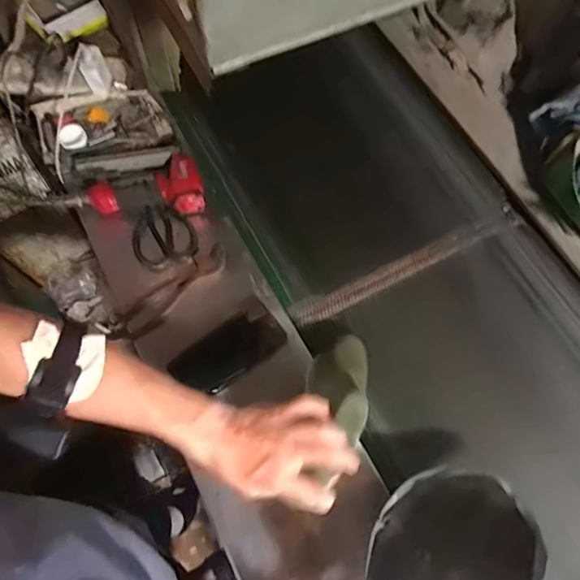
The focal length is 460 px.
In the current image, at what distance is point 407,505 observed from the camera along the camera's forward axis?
54.9 cm

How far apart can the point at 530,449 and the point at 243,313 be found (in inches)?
23.32

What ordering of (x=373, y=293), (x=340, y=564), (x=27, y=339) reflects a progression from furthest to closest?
(x=373, y=293) > (x=340, y=564) > (x=27, y=339)

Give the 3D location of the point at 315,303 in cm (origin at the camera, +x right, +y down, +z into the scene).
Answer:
(4.2, 2.2, 75.5)

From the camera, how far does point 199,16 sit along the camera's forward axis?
1.123 feet

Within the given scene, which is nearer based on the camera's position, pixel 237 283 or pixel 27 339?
pixel 27 339

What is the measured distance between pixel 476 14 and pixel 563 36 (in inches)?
9.21

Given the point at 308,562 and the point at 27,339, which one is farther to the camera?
the point at 308,562

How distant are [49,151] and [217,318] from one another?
1.484 feet

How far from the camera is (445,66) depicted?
0.96 m

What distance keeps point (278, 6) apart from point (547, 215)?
66.3 centimetres

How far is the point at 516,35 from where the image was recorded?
3.003ft

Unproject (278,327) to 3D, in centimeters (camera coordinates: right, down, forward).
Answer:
(-1.8, 5.8, 69.5)

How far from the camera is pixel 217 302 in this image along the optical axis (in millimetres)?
698

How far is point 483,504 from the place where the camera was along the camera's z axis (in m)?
0.56

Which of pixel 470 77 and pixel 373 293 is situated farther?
pixel 470 77

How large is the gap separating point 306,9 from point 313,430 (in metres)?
0.39

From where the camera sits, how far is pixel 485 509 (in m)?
0.56

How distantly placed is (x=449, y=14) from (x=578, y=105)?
1.358 feet

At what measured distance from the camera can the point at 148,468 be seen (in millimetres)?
1345

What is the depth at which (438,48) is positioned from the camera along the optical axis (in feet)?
3.18

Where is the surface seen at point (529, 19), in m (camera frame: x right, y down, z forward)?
(0.469, -0.529, 0.893)

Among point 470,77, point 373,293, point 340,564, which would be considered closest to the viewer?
point 340,564
